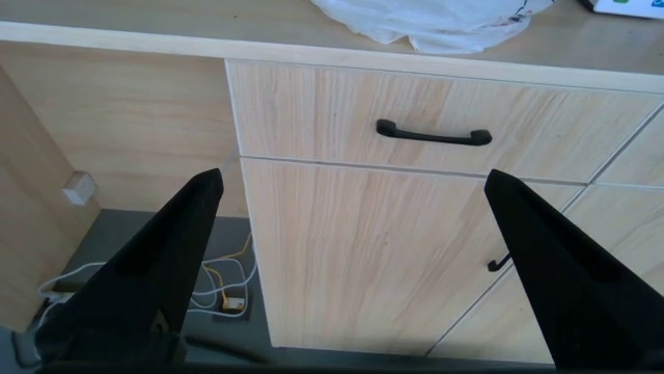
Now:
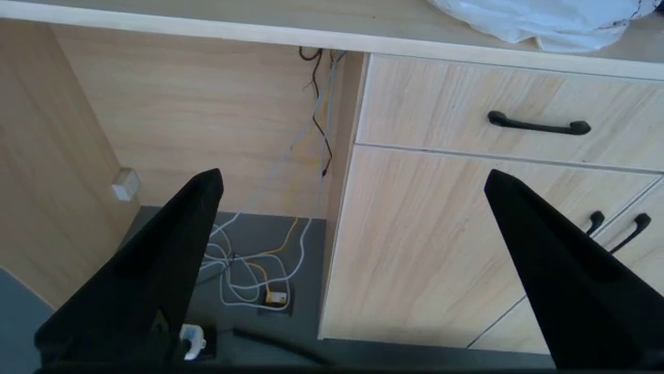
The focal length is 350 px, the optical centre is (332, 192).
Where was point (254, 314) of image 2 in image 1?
[209, 321]
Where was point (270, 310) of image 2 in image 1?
[226, 316]
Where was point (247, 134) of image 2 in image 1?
[197, 136]
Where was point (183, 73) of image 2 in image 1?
[121, 73]
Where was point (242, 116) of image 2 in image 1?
[189, 118]
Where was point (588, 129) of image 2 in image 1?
[489, 139]
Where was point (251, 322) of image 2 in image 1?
[206, 329]
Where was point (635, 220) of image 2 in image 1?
hidden
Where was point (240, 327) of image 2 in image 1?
[194, 334]
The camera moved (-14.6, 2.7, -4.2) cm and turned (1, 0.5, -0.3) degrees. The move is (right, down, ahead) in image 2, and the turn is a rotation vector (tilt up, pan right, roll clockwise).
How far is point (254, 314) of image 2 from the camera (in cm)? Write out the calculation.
Match in image 1: (209, 321)
Lens distortion: small
Corrected for the turn = (209, 321) rotated by (-1, -0.5, 0.3) degrees = (204, 328)
Disparity in x = 204 − 254 = -50 px
Pixels from centre = 204 − 332 = -128 px
Depth = (focal length × move right − pixels from centre × move ahead) ÷ disparity = (350 × (-14.6) − (-128) × (-4.2)) ÷ (-50) = (-5110 − 537.6) ÷ (-50) = -5647.6 ÷ (-50) = 113.0 cm
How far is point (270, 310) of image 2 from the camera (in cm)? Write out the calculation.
Match in image 1: (226, 316)
Lens distortion: small
Corrected for the turn = (226, 316) rotated by (-1, -0.5, 0.3) degrees = (221, 323)
Disparity in x = 221 − 270 = -49 px
Pixels from centre = 221 − 332 = -111 px
Depth = (focal length × move right − pixels from centre × move ahead) ÷ disparity = (350 × (-14.6) − (-111) × (-4.2)) ÷ (-49) = (-5110 − 466.2) ÷ (-49) = -5576.2 ÷ (-49) = 113.8 cm
